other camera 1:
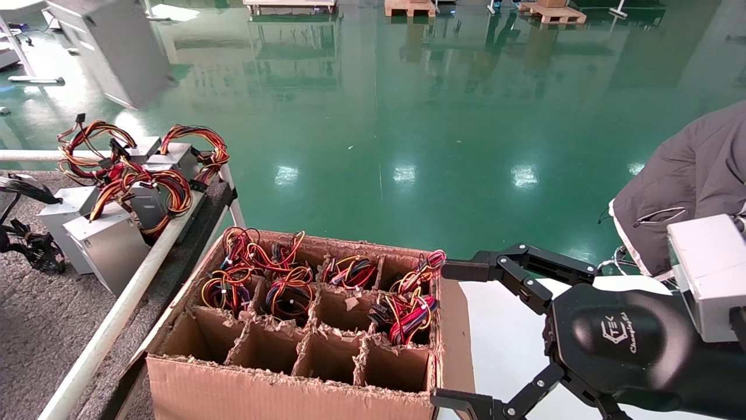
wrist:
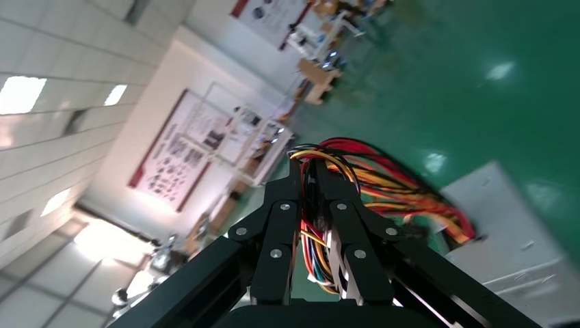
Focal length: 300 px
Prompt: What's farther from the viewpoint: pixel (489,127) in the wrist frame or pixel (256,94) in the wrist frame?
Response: pixel (256,94) in the wrist frame

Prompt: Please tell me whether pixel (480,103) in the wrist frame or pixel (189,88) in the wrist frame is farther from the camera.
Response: pixel (189,88) in the wrist frame

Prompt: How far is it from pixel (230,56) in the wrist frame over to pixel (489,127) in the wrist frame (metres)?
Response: 6.31 m

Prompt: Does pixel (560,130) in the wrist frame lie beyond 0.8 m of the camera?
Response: yes

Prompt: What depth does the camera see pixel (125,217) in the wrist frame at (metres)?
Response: 7.34 m

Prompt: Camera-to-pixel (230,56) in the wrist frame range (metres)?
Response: 7.09 m

